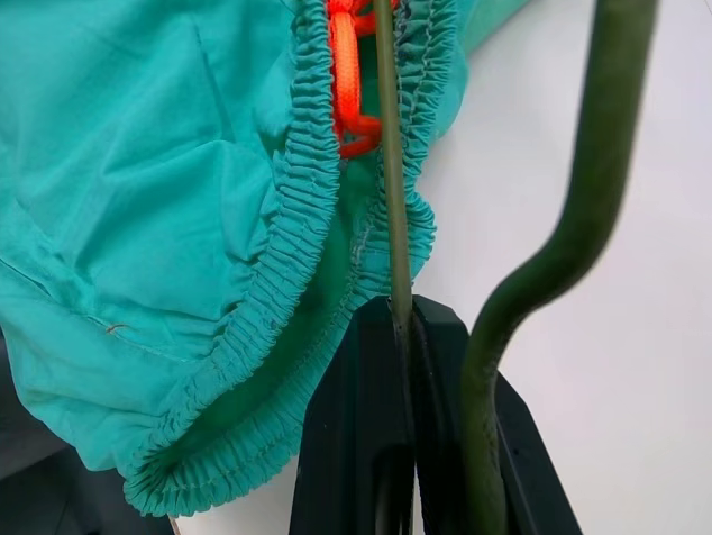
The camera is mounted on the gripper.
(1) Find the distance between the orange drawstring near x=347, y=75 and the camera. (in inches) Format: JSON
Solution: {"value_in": 3.7}
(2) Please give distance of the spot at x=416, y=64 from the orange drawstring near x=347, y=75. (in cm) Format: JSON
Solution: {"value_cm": 1.7}
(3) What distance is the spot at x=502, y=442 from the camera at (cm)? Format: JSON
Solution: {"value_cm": 6.1}
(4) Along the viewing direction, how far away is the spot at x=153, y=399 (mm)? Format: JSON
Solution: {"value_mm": 107}
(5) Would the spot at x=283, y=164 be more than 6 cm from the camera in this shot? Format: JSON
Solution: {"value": true}
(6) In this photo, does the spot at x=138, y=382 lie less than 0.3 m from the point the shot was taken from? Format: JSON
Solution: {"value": true}
